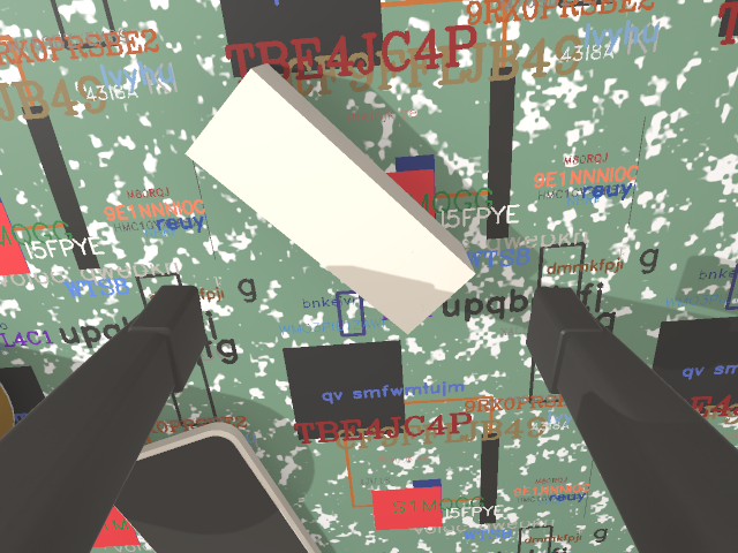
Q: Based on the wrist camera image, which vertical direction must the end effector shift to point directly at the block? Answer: up
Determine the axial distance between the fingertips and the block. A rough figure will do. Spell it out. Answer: three centimetres
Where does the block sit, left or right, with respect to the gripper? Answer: left
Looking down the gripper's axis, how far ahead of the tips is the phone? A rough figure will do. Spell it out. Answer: five centimetres
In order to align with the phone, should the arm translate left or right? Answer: left
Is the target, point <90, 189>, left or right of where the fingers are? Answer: left
